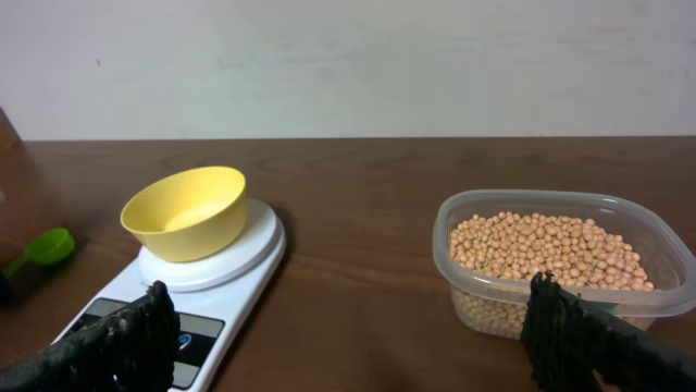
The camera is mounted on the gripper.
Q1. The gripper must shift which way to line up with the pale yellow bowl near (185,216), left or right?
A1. left

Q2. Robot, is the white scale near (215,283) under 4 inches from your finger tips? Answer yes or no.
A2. no

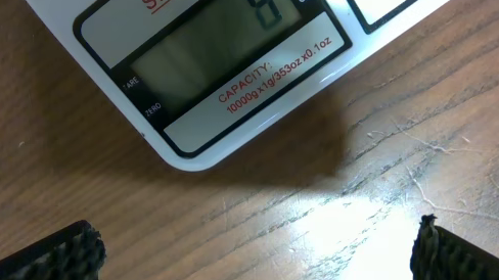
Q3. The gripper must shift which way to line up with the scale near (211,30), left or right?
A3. left

